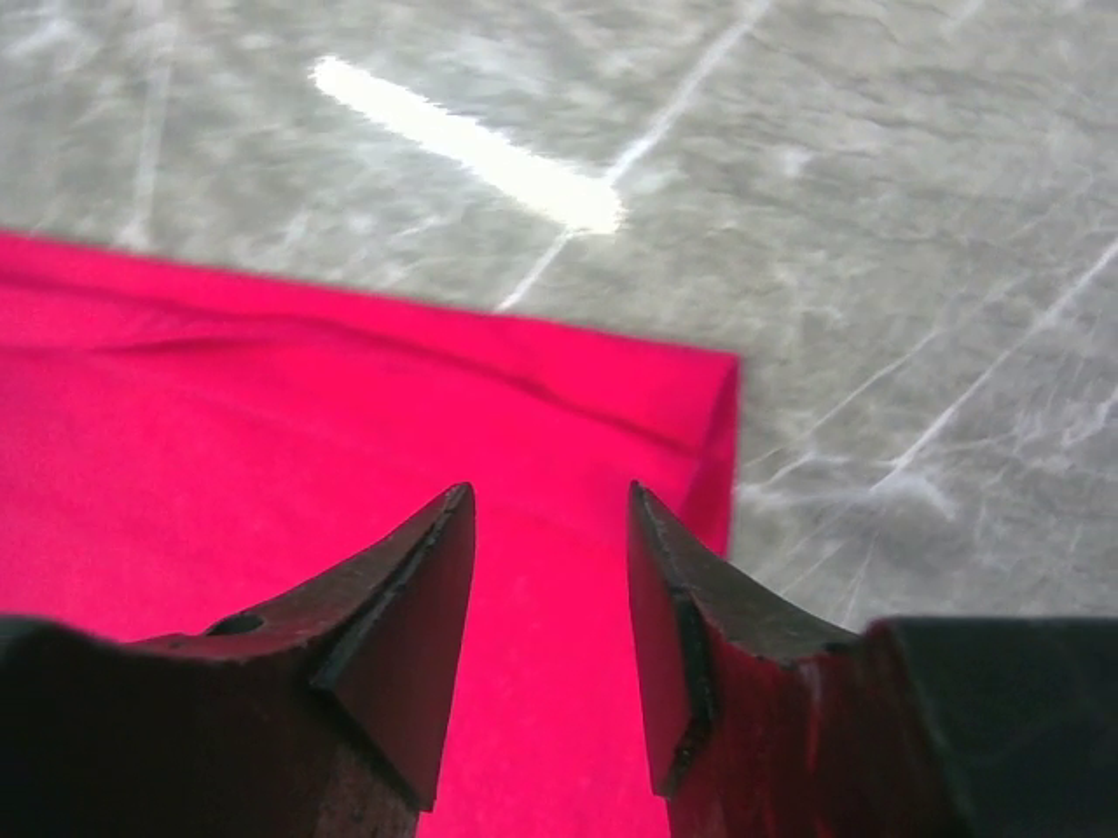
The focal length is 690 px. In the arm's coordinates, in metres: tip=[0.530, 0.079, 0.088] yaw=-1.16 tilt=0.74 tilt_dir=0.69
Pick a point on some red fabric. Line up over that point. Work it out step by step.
Red fabric: at (215, 432)
Going straight down, the gripper lands at: (606, 445)
Gap right in the image ~ -0.149 m
Gap up in the image ~ -0.005 m
Image right, in the arm's axes = (cos(yaw), sin(yaw)) = (cos(-1.16), sin(-1.16)) = (0.399, -0.917)
Image up, in the arm's axes = (-sin(yaw), cos(yaw)) = (0.917, 0.399)
Move = gap right * image right + gap up * image up = -0.149 * (0.399, -0.917) + (-0.005) * (0.917, 0.399) = (-0.064, 0.135) m
Goal = tip + move = (0.530, 0.079) + (-0.064, 0.135) = (0.466, 0.214) m
Distance to move = sqrt((-0.064)**2 + 0.135**2) = 0.149 m
Lined up to begin with (within 0.02 m)? 0.149 >= 0.02, so no
